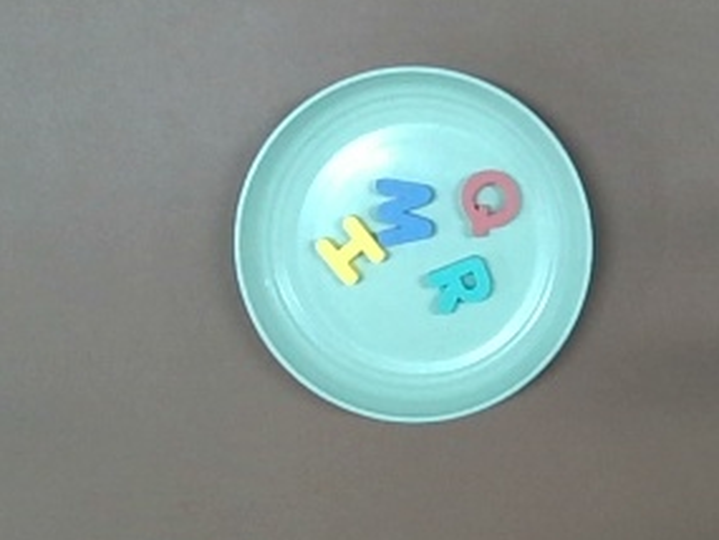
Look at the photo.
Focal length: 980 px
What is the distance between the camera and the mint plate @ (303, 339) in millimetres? 574 mm
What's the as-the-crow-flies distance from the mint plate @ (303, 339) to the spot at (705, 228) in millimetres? 241 mm
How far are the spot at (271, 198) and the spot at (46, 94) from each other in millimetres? 144 mm
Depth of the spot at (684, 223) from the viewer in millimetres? 549 mm
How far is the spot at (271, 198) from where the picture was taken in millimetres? 563 mm
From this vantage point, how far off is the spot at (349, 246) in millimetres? 565 mm
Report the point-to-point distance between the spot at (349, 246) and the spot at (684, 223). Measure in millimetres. 194 mm
